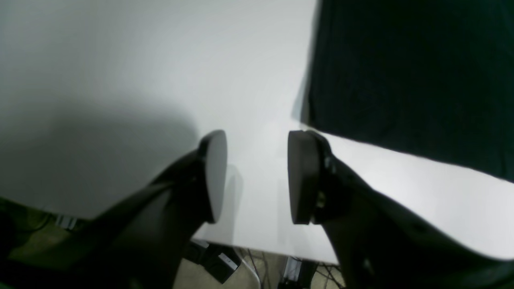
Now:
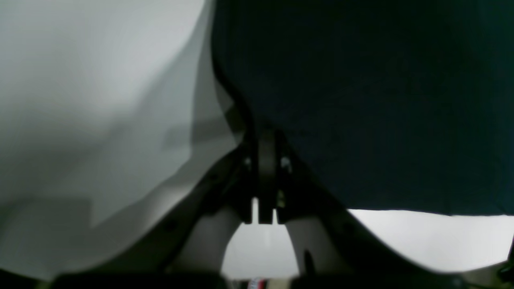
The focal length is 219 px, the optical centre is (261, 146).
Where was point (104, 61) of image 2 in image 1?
[229, 90]
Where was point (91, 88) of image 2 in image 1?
[220, 107]
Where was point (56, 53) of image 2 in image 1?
[201, 84]
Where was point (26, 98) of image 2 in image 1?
[182, 112]
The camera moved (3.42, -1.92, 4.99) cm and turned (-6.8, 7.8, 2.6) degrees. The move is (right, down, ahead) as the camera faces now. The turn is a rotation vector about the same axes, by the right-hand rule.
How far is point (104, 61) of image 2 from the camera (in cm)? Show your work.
Same point in image 1: (229, 90)
Lens distortion: small
Corrected for the turn = (229, 90) rotated by (6.8, -7.8, -2.6) degrees = (192, 61)
Disparity in x = 192 - 104 = 88 px
Pixels from centre = 192 - 261 = -69 px
Depth = (focal length * move right - pixels from centre * move ahead) / disparity = (219 * 3.42 - (-69) * 4.99) / 88 = (748.98 - (-344.31)) / 88 = 1093.29 / 88 = 12.4 cm
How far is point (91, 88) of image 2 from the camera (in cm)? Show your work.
Same point in image 1: (220, 107)
Lens distortion: small
Corrected for the turn = (220, 107) rotated by (6.8, -7.8, -2.6) degrees = (184, 80)
Disparity in x = 184 - 91 = 93 px
Pixels from centre = 184 - 261 = -77 px
Depth = (focal length * move right - pixels from centre * move ahead) / disparity = (219 * 3.42 - (-77) * 4.99) / 93 = (748.98 - (-384.23)) / 93 = 1133.21 / 93 = 12.2 cm
